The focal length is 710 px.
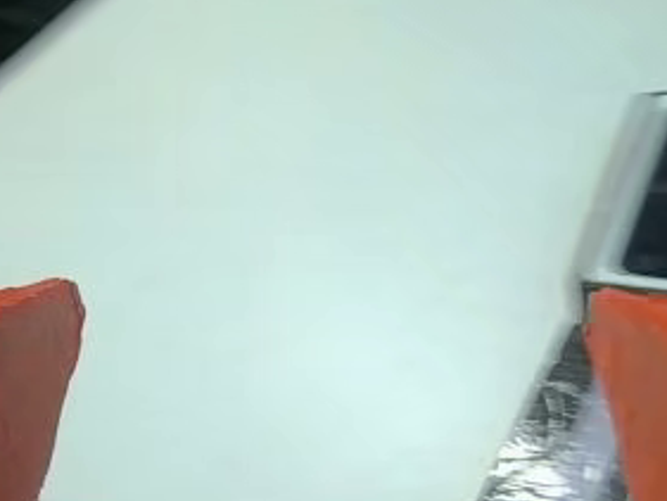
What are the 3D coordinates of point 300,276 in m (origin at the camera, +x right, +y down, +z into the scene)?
(-0.014, 0.011, 0.301)

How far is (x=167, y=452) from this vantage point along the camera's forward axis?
254mm

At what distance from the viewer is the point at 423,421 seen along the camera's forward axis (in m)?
0.235

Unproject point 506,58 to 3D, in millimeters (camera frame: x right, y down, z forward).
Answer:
(86, -93, 373)

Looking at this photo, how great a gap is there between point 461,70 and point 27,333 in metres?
0.309

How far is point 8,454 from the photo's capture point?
95 millimetres

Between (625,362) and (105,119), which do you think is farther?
(105,119)

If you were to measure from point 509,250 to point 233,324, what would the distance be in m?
0.114

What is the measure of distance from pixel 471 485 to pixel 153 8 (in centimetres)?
42.2

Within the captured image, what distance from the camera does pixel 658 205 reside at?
24.4 cm

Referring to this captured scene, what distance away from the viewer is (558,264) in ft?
0.878

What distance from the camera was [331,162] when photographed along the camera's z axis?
13.84 inches

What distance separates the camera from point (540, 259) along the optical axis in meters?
0.273

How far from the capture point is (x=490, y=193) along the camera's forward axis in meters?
0.308

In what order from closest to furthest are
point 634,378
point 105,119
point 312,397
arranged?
point 634,378, point 312,397, point 105,119

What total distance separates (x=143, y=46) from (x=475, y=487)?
38.0cm

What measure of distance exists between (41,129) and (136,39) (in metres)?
0.091

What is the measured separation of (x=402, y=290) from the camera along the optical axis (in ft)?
0.926

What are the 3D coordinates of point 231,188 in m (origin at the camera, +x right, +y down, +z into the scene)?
(-0.049, -0.029, 0.357)

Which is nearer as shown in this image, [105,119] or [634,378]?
[634,378]

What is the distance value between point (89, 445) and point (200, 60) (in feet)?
0.857

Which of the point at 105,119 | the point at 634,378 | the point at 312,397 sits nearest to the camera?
the point at 634,378
